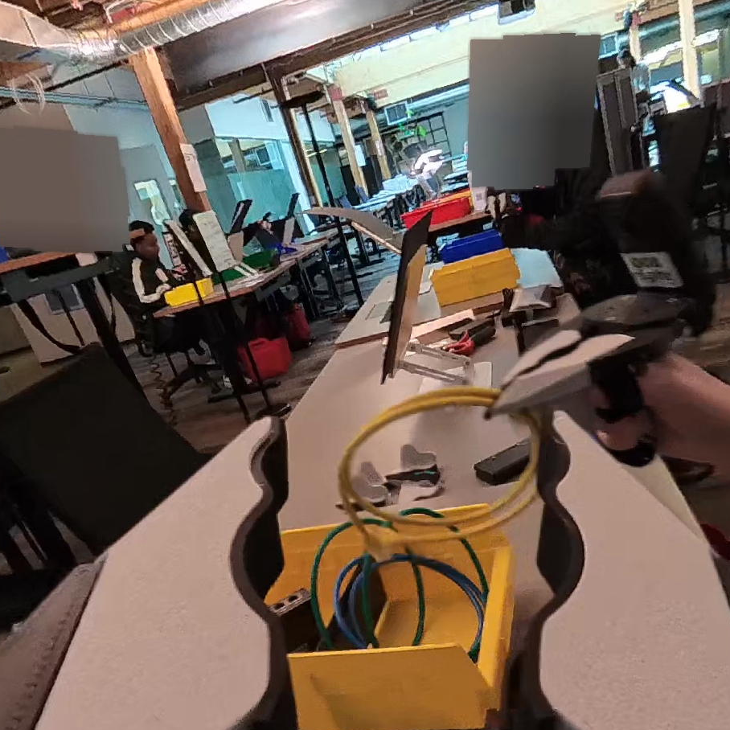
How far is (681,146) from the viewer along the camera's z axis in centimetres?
222.8

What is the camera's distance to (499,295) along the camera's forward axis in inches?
84.61

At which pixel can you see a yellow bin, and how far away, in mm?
[389,690], 484 mm

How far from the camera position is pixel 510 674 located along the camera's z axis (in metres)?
0.523

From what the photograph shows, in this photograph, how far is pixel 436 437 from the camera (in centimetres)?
120.2

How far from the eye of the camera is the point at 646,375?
42.8cm

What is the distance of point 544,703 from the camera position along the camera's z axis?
0.212ft

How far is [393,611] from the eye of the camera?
0.672 m

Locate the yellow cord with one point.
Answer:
(380,439)
